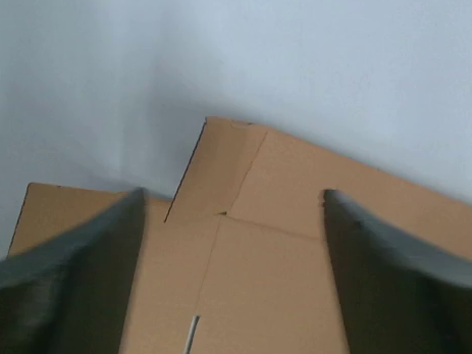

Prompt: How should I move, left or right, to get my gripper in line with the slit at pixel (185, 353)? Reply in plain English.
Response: I'd say left.

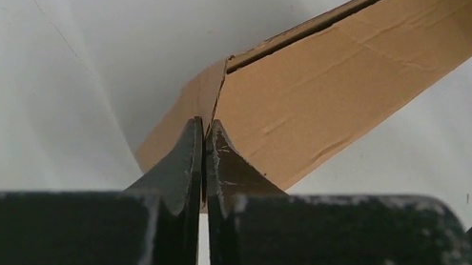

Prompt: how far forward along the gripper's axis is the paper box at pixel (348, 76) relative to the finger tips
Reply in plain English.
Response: Looks like 5.9 cm.

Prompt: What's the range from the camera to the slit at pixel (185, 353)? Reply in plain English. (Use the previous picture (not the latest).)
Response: Maybe 23.4 cm.

